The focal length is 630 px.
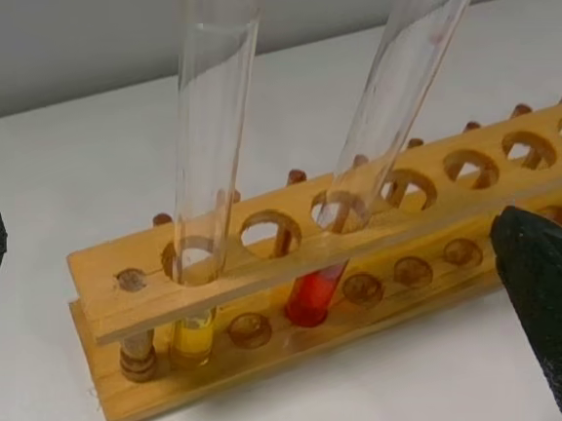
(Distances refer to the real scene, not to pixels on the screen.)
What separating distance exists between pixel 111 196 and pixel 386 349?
0.170m

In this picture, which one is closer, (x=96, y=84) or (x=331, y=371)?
(x=331, y=371)

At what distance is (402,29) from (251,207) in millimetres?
88

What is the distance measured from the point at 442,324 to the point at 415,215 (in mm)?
95

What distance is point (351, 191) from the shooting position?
0.223 meters

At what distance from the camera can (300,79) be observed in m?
0.431

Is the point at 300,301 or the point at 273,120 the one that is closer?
the point at 300,301

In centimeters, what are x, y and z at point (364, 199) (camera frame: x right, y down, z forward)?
(2.8, -0.4, 22.4)

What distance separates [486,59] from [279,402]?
0.299 meters

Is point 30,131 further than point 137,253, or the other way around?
point 30,131

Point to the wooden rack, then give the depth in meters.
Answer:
(458, 191), 0.256 meters

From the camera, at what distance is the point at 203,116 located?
16.2 centimetres

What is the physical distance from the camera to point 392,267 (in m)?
0.320

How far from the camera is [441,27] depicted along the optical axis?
172mm

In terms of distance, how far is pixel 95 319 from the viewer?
0.201 meters

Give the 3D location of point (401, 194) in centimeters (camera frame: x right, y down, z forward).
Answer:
(4.6, -0.6, 25.4)

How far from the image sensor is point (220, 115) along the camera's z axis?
0.163 metres

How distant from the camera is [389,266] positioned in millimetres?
320
